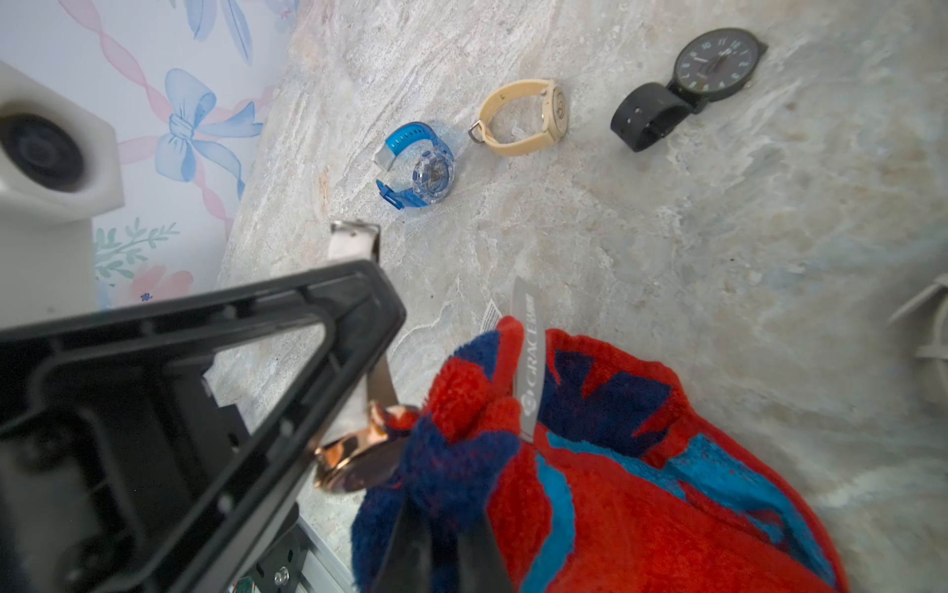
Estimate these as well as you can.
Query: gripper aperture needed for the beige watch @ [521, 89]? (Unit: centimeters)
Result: 8
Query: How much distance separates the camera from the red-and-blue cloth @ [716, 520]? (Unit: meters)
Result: 0.12
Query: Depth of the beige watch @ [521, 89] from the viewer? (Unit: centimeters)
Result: 26
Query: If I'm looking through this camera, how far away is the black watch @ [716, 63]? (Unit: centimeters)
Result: 19
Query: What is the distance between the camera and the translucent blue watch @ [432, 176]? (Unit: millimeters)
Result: 273
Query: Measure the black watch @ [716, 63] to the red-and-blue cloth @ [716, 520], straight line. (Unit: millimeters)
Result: 219
